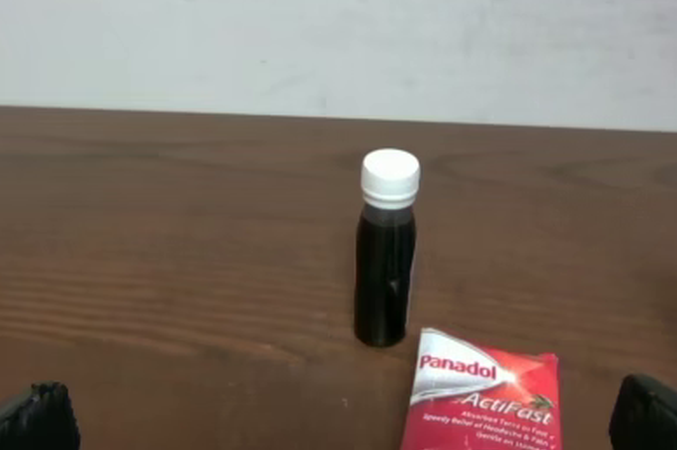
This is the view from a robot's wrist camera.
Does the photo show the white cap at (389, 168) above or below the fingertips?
The white cap at (389, 168) appears above the fingertips in the photo.
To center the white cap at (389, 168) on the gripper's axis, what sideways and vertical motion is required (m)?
The gripper should go 0.030 meters right and 0.036 meters down.
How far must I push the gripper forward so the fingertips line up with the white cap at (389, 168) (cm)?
Looks like 19.6 centimeters.
